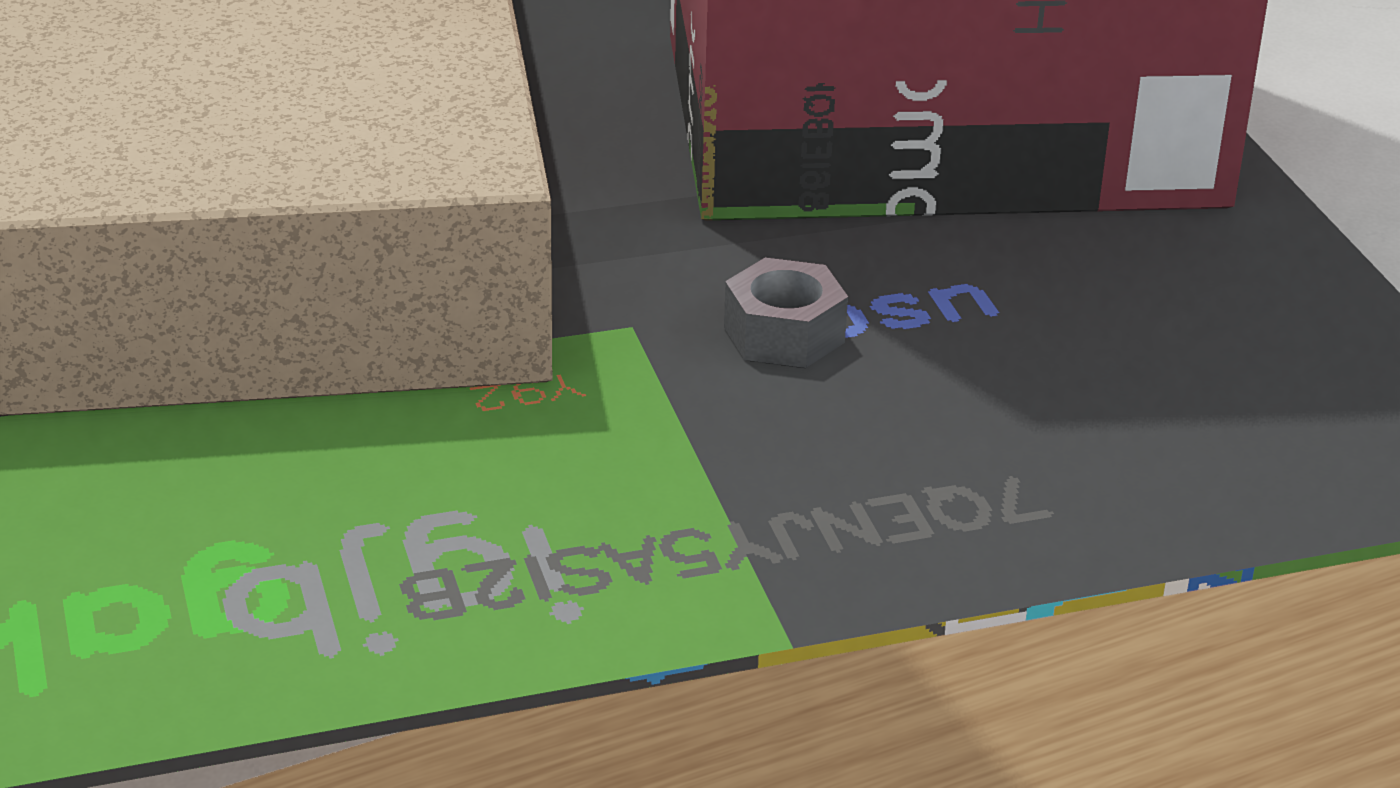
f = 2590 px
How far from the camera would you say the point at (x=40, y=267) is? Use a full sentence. The point at (x=40, y=267) appears at a camera distance of 0.355 m.
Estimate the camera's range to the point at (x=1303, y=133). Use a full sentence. The point at (x=1303, y=133) has a depth from the camera of 0.451 m.
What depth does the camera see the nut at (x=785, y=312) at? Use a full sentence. In this image, the depth of the nut at (x=785, y=312) is roughly 0.380 m.
